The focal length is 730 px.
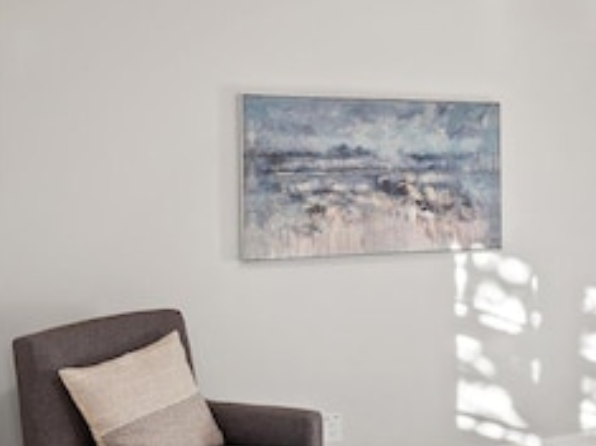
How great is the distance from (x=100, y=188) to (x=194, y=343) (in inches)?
28.9

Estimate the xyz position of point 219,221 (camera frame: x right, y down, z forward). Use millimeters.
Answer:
(-303, -14, 3195)

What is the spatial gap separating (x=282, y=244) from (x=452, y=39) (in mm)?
1261

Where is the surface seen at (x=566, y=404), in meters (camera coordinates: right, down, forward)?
(1.38, 0.92, 3.62)

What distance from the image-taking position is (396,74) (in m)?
3.31

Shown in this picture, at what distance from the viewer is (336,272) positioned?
331cm

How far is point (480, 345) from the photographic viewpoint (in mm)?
3498

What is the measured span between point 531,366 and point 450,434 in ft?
1.72

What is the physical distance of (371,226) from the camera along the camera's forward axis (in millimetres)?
3312

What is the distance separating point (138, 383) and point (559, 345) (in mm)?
2097

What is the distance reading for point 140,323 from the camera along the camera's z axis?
2843 mm

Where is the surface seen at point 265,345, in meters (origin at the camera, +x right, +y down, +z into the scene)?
(-0.11, 0.52, 3.26)

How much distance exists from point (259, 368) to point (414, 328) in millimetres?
722

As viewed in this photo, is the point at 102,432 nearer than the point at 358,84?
Yes

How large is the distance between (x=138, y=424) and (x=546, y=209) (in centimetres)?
215

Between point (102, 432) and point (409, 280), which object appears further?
point (409, 280)

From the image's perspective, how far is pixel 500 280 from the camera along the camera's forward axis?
3504 mm

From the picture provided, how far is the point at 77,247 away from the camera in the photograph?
3.07 metres

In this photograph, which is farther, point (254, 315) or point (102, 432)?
point (254, 315)

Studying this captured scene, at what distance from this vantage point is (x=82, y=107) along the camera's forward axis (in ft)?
9.97

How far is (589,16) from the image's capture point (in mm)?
3569
